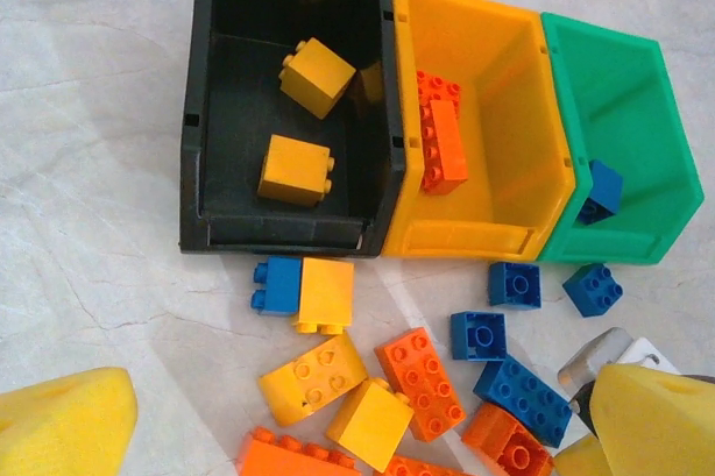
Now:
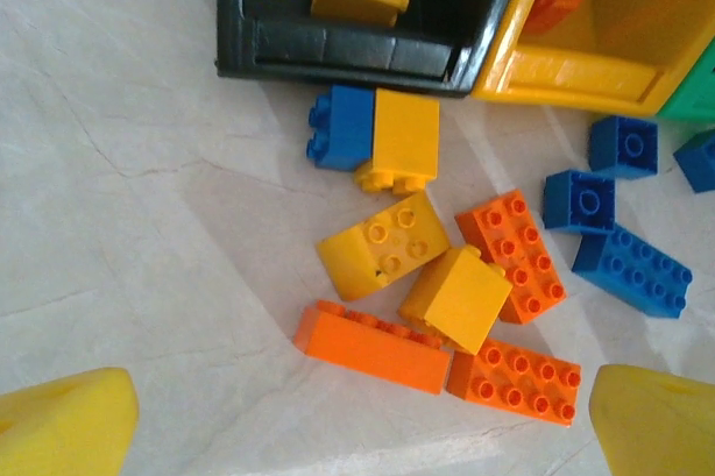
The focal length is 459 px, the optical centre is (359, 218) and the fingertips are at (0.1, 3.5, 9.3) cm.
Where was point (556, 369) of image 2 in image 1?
out of view
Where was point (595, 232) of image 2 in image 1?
[491, 360]
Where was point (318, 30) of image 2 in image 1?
[257, 219]
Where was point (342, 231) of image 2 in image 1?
[277, 368]
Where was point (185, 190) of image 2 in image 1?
[152, 338]
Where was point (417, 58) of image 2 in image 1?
[334, 233]
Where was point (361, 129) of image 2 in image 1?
[291, 289]
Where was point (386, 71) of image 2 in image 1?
[310, 244]
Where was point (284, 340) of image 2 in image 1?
[227, 462]
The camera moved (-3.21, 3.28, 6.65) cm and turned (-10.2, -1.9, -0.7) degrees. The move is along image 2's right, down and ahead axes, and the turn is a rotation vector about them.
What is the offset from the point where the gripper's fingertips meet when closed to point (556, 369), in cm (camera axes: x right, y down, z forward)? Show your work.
Same point in image 1: out of view, so can't triangulate
Depth ≈ 22.8 cm
Right of the camera ≈ 9.9 cm
Down from the camera ≈ 7.6 cm
Offset = (right, down, depth) - fingertips = (9.9, 7.6, 22.8) - (0.1, 3.5, 9.3) = (9.8, 4.1, 13.5) cm
Would the fingertips close on that exact spot? no
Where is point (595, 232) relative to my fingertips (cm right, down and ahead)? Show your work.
Same point in image 1: (491, 360)
Lens distortion: small
Corrected for the turn = (491, 360) rotated by (10.2, 1.9, 0.7) degrees = (501, 277)
Parallax in x = 501 - 595 = -94 px
Pixels from centre = 501 - 359 = 142 px
Depth = (focal length * move right - pixels from centre * move ahead) / parallax = (459 * (-3.21) - 142 * 6.65) / (-94) = (-1473.39 - 944.3) / (-94) = -2417.69 / (-94) = 25.7 cm
Right of the camera = (x - centre x) * depth / focal length = (595 - 359) * 25.7 / 459 = 13.2 cm
Down from the camera = (y - centre y) * depth / focal length = (232 - 218) * 25.7 / 459 = 0.8 cm
Offset = (right, down, depth) - fingertips = (13.2, 0.8, 25.7) - (0.1, 3.5, 9.3) = (13.1, -2.7, 16.4) cm
Would the fingertips close on that exact spot? no
